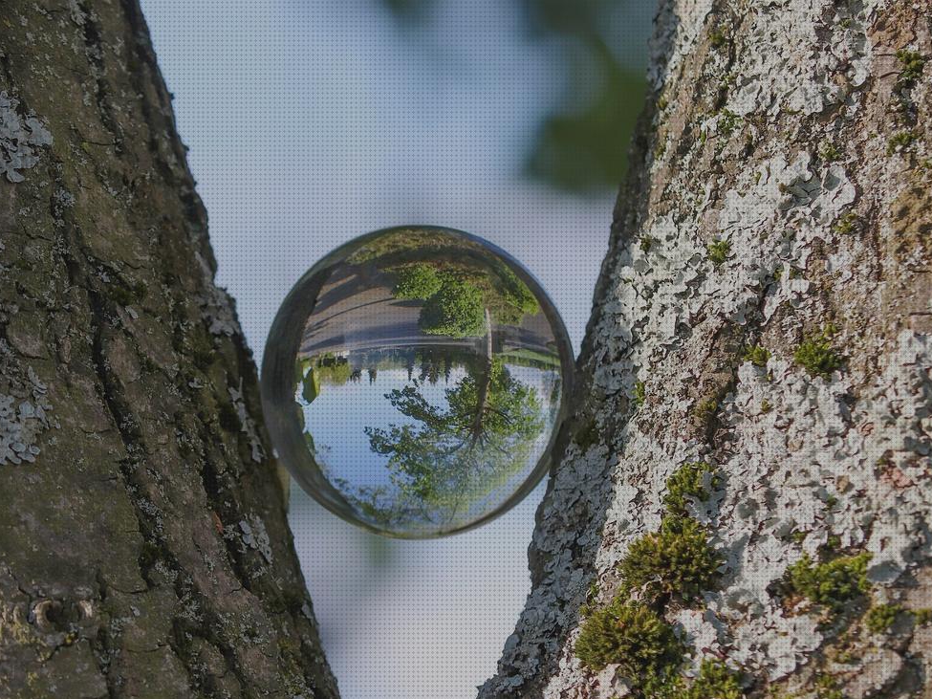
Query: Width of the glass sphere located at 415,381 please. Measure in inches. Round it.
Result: About 3 inches.
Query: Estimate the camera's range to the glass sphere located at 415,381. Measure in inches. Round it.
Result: About 16 inches.
